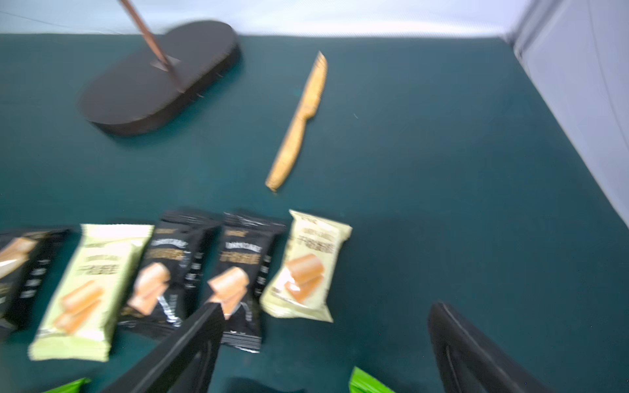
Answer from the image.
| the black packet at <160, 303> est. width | 5.1 centimetres |
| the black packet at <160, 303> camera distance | 16.2 centimetres |
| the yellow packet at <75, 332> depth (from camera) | 16.1 centimetres |
